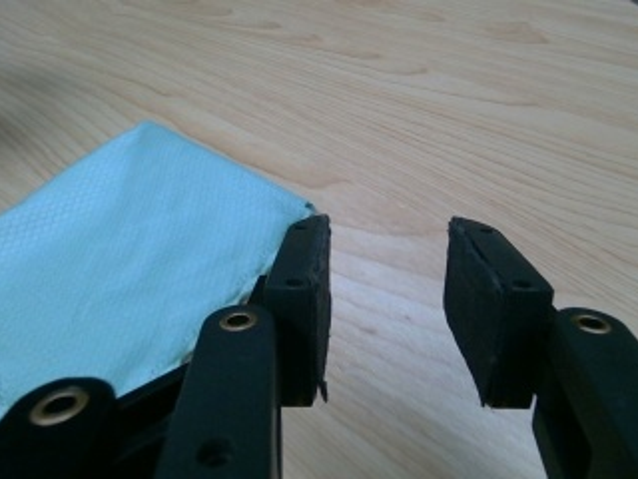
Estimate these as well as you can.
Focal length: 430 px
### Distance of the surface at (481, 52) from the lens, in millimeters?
250 millimeters

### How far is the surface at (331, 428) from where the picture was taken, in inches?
5.3 inches

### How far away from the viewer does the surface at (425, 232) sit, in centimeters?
17.5 centimeters

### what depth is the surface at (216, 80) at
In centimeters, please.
27.1 centimeters

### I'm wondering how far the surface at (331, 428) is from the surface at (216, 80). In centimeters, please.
21.7 centimeters

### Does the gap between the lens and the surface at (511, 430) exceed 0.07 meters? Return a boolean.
true

